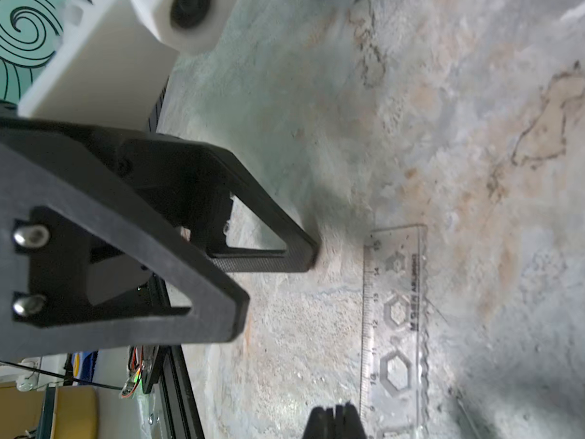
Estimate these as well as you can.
Prompt: The spot at (389, 90) vs the spot at (315, 53), which is nearer the lens?
Response: The spot at (389, 90)

Prompt: For this image, determine the depth of the spot at (250, 262). Measure in centimetres.
Response: About 17.5 cm

Prompt: delta depth the spot at (139, 376) vs the spot at (77, 4)? Measure in centimetres.
Response: About 25.4 cm

Prompt: Looking at this photo, what's the depth of the spot at (508, 173)? Measure in centimetres.
Response: About 8.9 cm

Prompt: What is the Euclidean distance between the spot at (508, 173) and the spot at (77, 4)? Measure in centimetres.
Response: About 15.0 cm

Prompt: In three-dimensional space, how far apart are the spot at (389, 90) and the spot at (139, 376)? Measure in centimetres.
Response: About 38.7 cm

Prompt: depth of the spot at (520, 321)
Measure in centimetres.
Response: About 8.1 cm

